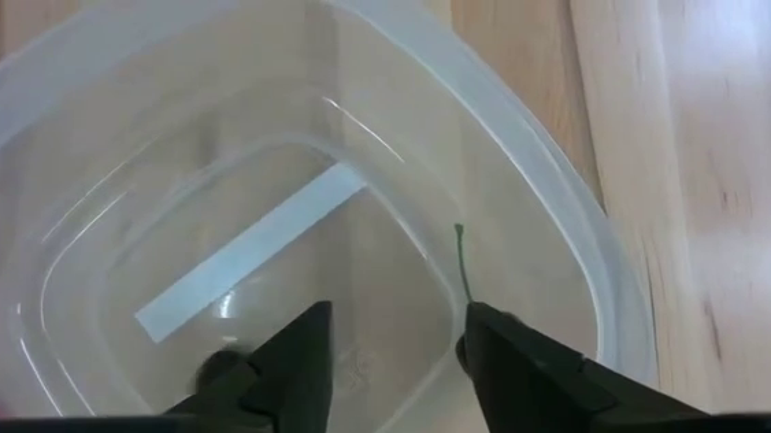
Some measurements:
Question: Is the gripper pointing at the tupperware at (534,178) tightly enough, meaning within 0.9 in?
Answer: no

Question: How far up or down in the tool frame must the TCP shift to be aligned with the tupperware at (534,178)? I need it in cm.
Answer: 2.1 up

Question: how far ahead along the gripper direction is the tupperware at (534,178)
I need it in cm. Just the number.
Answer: 6.8

